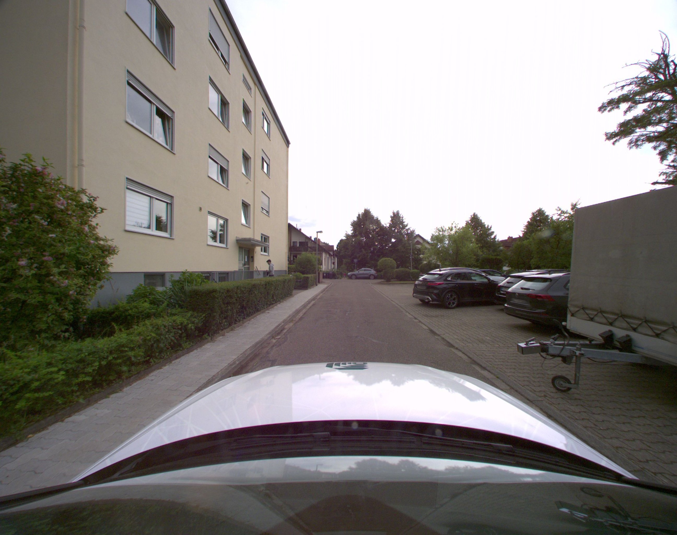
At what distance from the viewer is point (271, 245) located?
61.3 feet

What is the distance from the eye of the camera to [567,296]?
4.07 metres

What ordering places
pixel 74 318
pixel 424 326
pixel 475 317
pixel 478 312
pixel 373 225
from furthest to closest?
1. pixel 373 225
2. pixel 478 312
3. pixel 475 317
4. pixel 424 326
5. pixel 74 318

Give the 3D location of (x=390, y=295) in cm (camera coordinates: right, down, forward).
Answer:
(276, 165, 1464)

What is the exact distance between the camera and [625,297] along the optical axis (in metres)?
3.24

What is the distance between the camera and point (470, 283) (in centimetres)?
1005

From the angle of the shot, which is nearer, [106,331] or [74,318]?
[74,318]

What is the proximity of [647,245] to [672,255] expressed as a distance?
0.92ft

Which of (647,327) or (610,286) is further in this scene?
(610,286)

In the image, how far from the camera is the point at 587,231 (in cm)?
382

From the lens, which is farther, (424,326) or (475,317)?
(475,317)

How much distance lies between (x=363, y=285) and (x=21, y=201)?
2027cm

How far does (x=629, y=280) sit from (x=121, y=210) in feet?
32.5

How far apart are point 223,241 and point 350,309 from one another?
23.3 ft

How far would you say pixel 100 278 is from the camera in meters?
4.21

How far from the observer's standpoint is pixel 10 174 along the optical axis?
3.41 meters

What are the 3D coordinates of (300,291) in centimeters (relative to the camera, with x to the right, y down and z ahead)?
(-256, 155, 1531)

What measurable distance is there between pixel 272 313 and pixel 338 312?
87.4 inches

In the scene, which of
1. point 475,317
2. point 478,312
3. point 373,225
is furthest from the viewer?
point 373,225

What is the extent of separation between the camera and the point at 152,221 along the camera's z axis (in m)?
7.52

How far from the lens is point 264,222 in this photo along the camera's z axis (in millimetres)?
17263

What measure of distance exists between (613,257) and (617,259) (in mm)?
56

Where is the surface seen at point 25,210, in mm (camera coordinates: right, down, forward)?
(-4284, -740, 3417)
